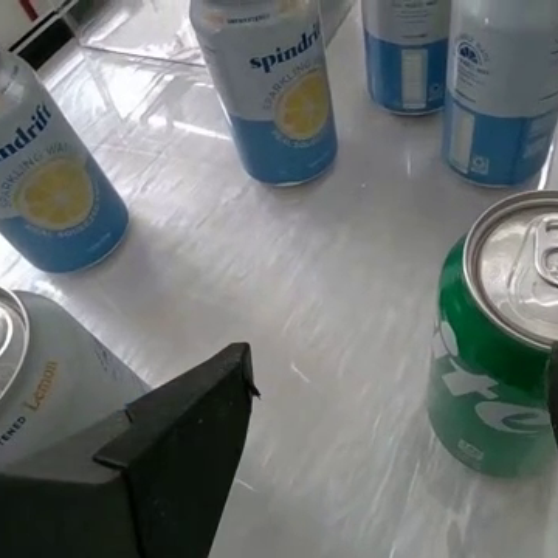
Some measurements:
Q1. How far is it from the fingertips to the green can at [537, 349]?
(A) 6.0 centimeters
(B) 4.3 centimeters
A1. B

